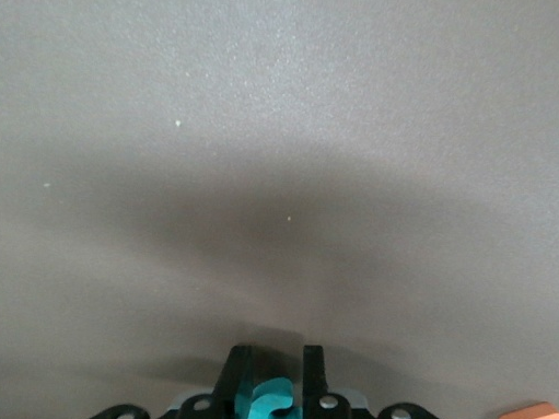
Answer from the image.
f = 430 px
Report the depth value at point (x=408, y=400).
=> 16.6 cm
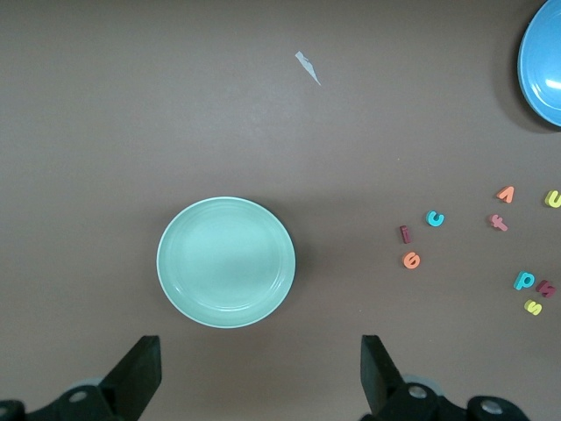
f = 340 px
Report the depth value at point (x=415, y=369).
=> 56.8 cm
